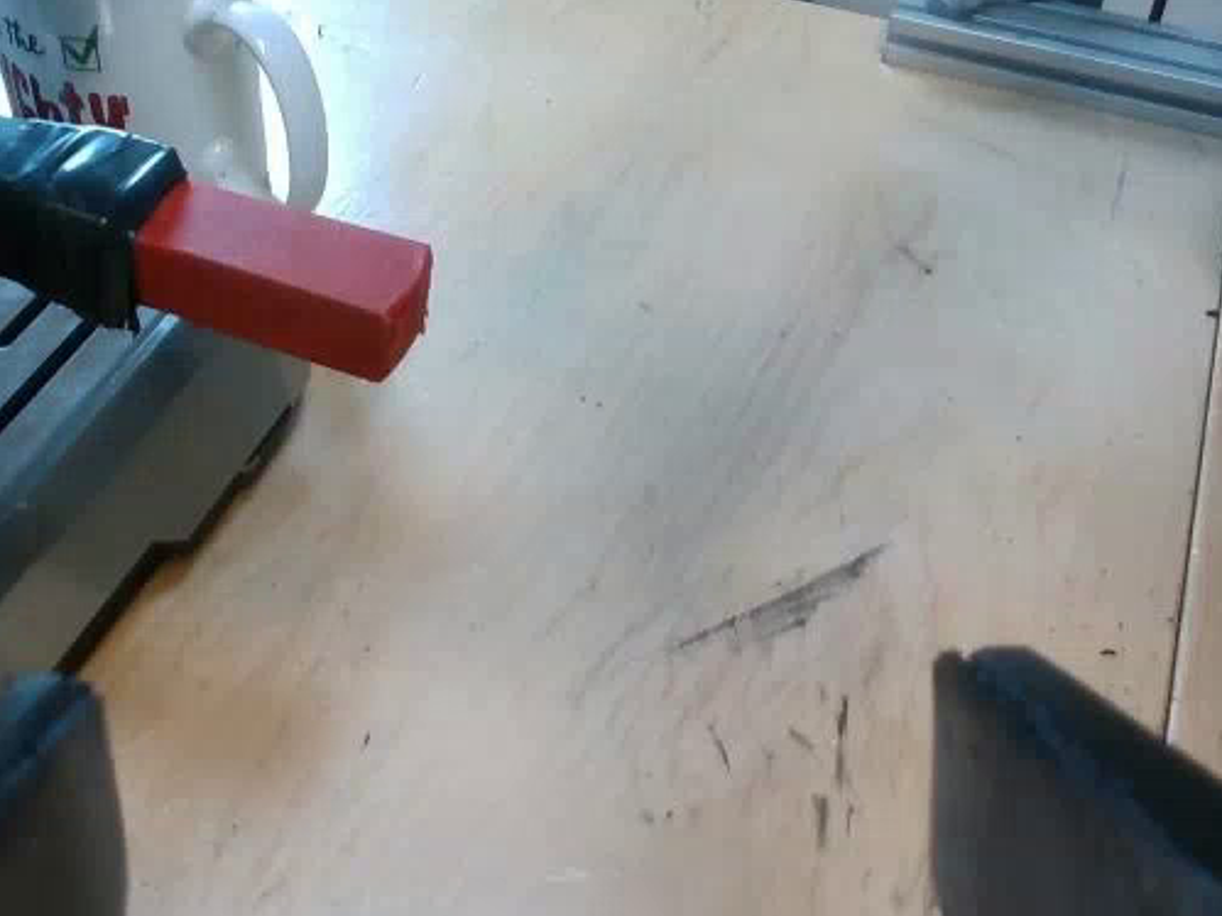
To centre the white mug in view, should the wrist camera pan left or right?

Left.

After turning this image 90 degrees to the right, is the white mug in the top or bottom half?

Top.

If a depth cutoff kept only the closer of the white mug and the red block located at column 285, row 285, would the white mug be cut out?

Yes.

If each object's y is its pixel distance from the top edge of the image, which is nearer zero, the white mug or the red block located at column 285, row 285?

The white mug.

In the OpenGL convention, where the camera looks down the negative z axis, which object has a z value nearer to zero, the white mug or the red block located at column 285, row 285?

The red block.

